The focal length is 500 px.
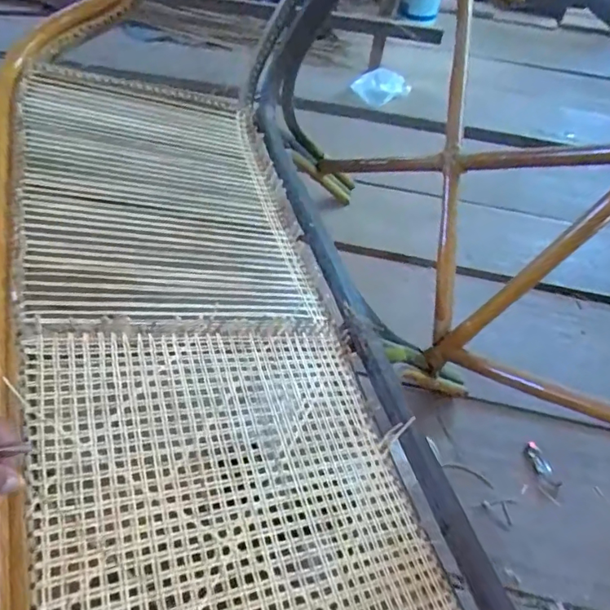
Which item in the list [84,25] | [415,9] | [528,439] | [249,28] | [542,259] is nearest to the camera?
[542,259]

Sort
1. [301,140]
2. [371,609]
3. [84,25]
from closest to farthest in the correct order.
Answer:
[371,609] → [84,25] → [301,140]

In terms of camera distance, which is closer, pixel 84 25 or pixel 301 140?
pixel 84 25

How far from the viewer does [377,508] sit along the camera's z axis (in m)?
0.52

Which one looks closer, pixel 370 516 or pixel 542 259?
pixel 370 516

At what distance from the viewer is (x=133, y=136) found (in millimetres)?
756

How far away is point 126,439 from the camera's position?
456 millimetres

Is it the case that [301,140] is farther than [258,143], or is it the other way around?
[301,140]

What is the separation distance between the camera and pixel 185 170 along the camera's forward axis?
2.538ft

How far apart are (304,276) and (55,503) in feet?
1.41

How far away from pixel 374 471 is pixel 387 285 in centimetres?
62.2

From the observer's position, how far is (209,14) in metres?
1.71

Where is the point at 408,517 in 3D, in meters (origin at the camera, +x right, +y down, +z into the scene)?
(0.108, 0.221, 0.525)

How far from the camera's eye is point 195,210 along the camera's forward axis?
736mm

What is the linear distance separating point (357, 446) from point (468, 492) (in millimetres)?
367

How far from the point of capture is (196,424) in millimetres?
495

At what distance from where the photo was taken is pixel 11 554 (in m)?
0.37

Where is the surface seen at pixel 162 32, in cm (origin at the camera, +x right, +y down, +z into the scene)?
(-48.6, -93.1, 172.1)

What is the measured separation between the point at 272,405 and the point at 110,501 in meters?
0.19

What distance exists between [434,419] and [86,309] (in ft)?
2.07

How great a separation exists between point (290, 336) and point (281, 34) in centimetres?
60.0

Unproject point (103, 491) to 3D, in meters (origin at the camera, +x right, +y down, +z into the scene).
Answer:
(-0.168, 0.155, 0.419)

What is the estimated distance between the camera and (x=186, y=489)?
44.7cm
